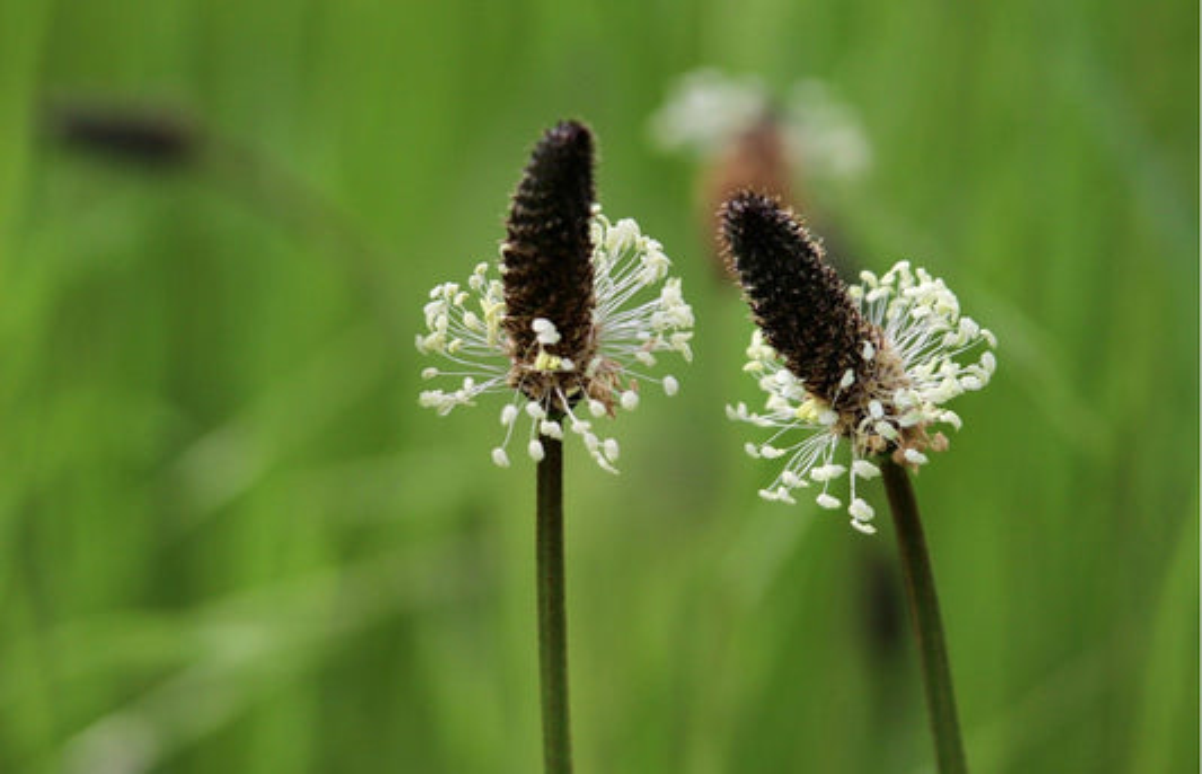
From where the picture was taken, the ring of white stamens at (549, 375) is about 18cm away.
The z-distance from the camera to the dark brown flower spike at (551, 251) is 16cm.
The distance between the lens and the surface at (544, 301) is 17cm.
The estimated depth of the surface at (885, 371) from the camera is 19cm.
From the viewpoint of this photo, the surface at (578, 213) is 16cm away.
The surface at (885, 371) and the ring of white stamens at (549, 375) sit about 3cm from each other.
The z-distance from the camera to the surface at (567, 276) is 17cm.
